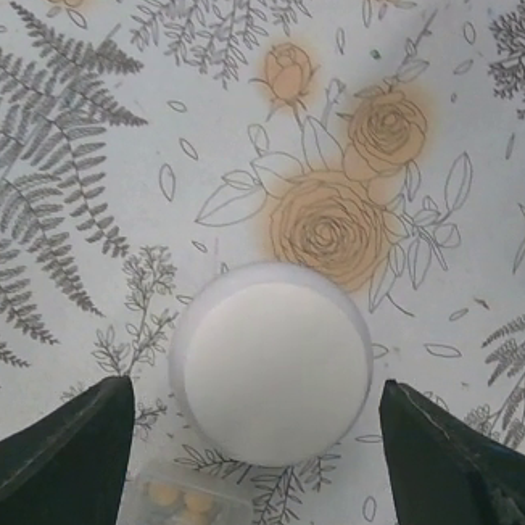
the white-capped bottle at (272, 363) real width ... 0.042 m
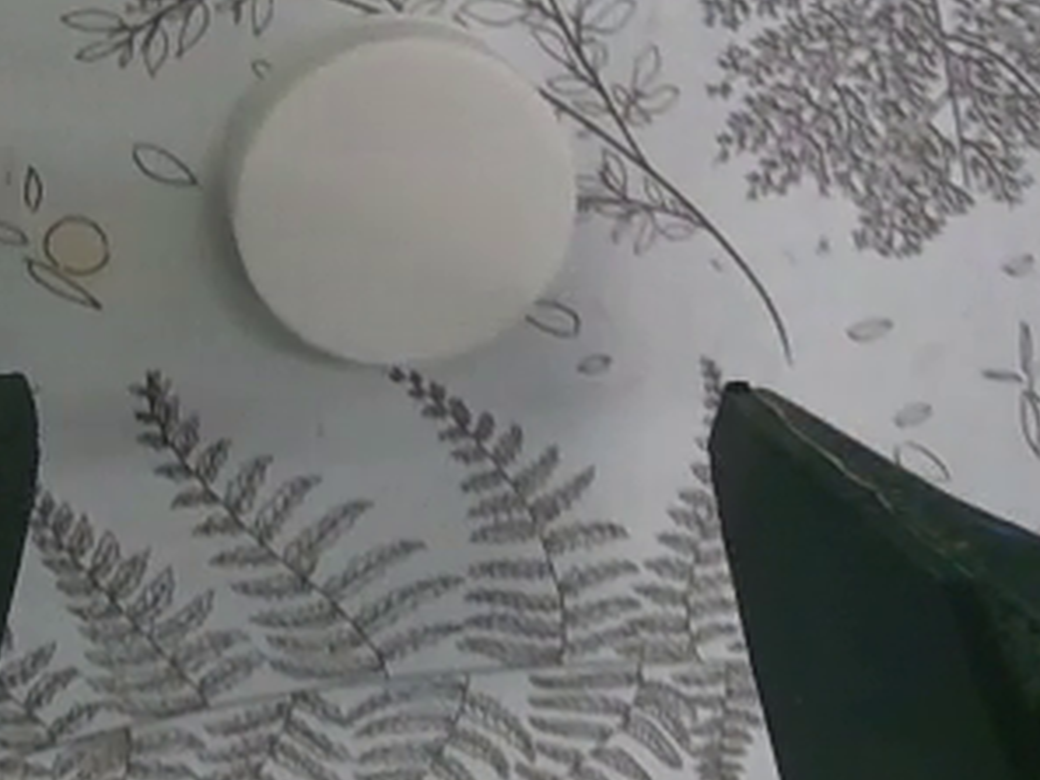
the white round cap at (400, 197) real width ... 0.041 m
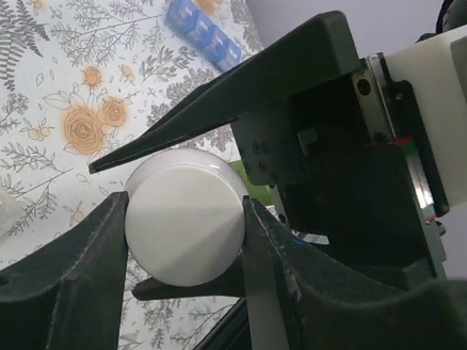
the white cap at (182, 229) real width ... 0.037 m
